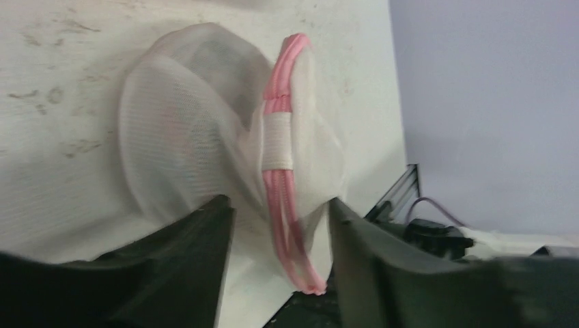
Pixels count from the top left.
which way do i move the gripper sideways to line up with the laundry bag at pixel (230,128)?
Answer: Left.
In the image, does the laundry bag at pixel (230,128) appear up or down from the pink zipper at pixel (284,195)?
Answer: Up.
